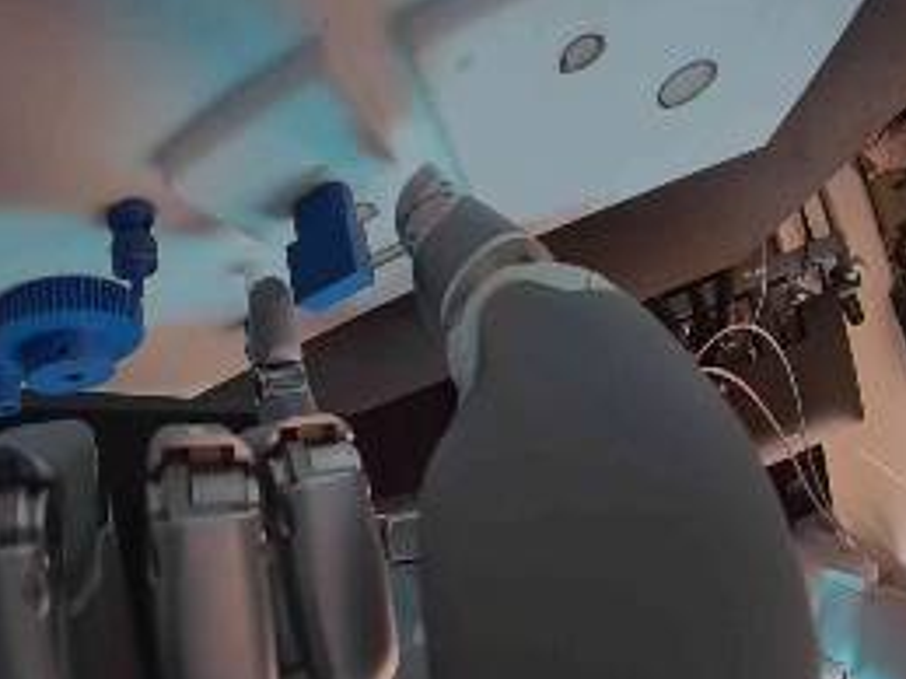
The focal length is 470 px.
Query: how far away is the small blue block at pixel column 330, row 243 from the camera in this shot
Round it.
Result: About 12 cm.
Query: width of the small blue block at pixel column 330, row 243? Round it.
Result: About 2 cm.
